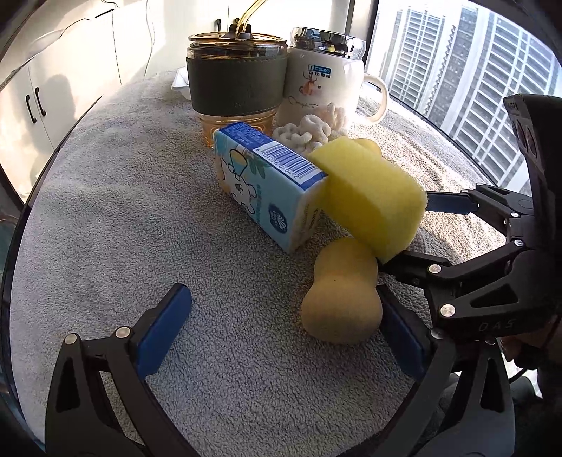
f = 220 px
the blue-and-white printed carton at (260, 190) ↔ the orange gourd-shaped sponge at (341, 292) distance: 6.6 cm
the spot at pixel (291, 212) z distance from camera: 10.5 cm
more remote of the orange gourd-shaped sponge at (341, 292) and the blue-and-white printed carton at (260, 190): the blue-and-white printed carton
